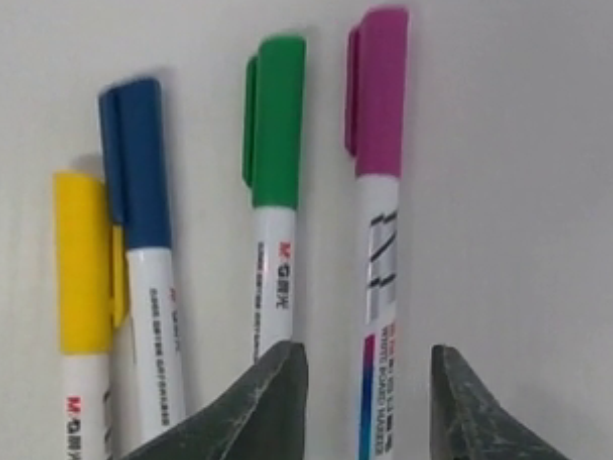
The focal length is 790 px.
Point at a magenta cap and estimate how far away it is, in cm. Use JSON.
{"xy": [378, 41], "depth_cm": 19.0}
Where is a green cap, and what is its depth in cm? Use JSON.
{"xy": [275, 71], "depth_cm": 18.7}
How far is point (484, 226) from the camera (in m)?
0.195
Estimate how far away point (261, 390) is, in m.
0.116
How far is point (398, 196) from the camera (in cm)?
19.3
